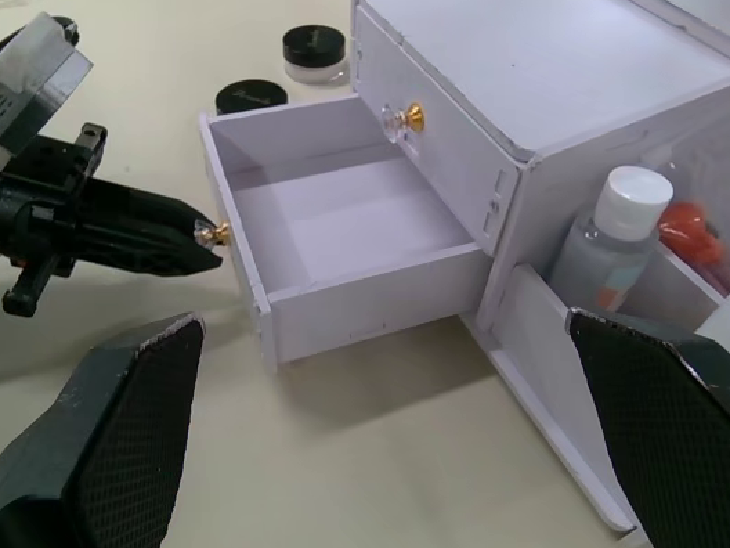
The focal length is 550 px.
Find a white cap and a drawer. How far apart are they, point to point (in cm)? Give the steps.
White cap: pixel (635, 197), depth ~ 20.1 cm
Drawer: pixel (349, 252), depth ~ 31.0 cm
Offset in the image plane ~ 10.6 cm
Depth offset = 31.0 - 20.1 = 10.9 cm
Straight-line distance = sqrt(offset in the image plane**2 + depth offset**2) = sqrt(10.6**2 + 10.9**2) = 15.2 cm
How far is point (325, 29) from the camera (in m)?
0.470
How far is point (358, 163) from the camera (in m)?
0.358
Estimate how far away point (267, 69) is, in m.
0.479
